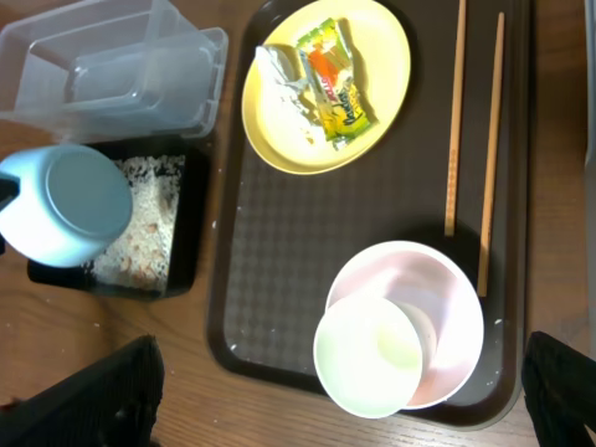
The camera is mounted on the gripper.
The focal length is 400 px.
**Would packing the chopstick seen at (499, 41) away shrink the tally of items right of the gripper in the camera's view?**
yes

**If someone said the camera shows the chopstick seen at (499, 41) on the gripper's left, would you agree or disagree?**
disagree

